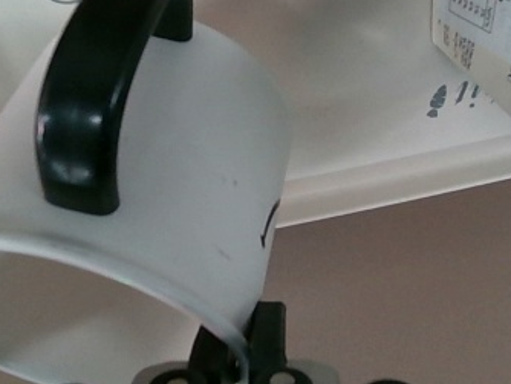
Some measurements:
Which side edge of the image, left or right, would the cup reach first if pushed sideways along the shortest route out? left
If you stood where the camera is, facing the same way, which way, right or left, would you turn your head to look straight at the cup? left
